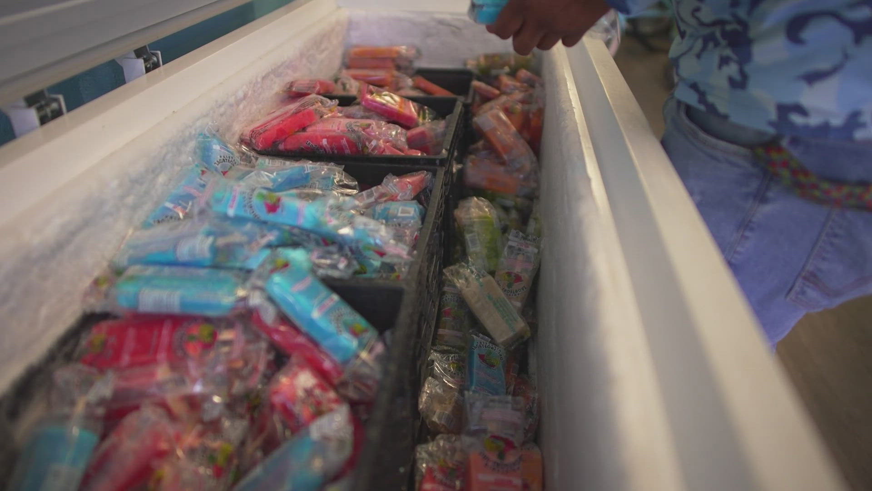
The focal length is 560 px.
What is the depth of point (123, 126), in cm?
54.0
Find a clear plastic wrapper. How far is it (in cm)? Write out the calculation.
Position in the image: (306, 217)
Edge pixels: (207, 189), (407, 249)
Size in pixels = √((407 − 207)² + (249 − 189)²) = 209 px
Real size ≈ 19.7 cm
Distance = focal length × real size ÷ size in pixels = 560 × 19.7 ÷ 209 = 52.8 cm
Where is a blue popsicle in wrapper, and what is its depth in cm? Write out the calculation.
Position in the image: (179, 291)
Edge pixels: (111, 289), (245, 293)
Size in pixels = √((245 − 111)² + (293 − 289)²) = 134 px
Real size ≈ 11.0 cm
Distance = focal length × real size ÷ size in pixels = 560 × 11.0 ÷ 134 = 46.0 cm
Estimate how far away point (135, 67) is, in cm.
63.9
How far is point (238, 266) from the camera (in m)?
0.49
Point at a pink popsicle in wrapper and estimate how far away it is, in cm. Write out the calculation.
Position in the image: (364, 128)
Edge pixels: (306, 127), (405, 136)
Size in pixels = √((405 − 306)² + (136 − 127)²) = 99 px
Real size ≈ 13.3 cm
Distance = focal length × real size ÷ size in pixels = 560 × 13.3 ÷ 99 = 75.2 cm
